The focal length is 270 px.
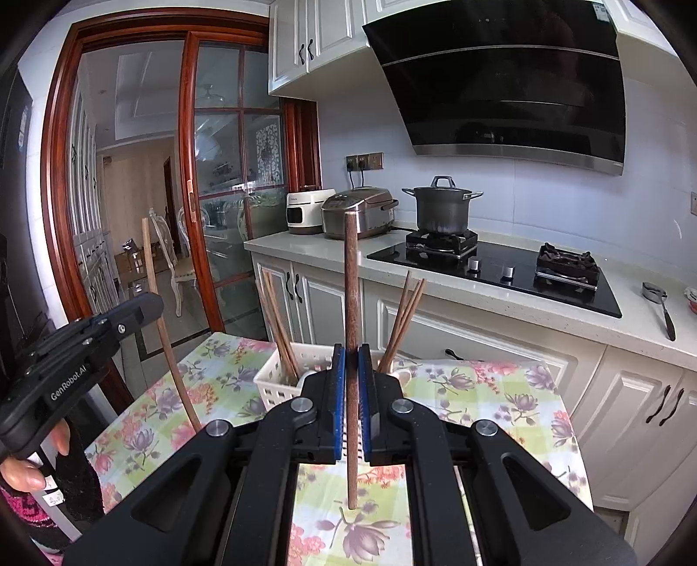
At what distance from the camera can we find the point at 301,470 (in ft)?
0.993

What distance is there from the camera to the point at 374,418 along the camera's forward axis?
2.87 inches

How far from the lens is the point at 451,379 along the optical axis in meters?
0.462

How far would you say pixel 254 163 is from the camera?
1.414 metres

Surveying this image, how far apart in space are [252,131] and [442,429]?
171.1 cm

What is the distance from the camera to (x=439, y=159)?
3.575ft

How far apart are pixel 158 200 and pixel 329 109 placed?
4.894 m

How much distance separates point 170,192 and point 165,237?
304.7 cm

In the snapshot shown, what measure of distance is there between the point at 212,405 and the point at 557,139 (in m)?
1.242

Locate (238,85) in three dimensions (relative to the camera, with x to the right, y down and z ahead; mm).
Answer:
(-661, -1196, 1149)

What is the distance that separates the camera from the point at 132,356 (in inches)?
65.70

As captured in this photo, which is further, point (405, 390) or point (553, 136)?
point (553, 136)

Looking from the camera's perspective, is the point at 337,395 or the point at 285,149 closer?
the point at 337,395

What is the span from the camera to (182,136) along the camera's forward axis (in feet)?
3.300

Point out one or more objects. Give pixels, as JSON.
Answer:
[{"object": "darker brown wooden chopstick", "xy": [351, 283]}]

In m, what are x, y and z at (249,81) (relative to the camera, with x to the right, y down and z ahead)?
(-0.611, -1.250, 1.185)

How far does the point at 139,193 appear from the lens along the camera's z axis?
3888mm

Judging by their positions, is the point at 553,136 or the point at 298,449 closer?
the point at 298,449
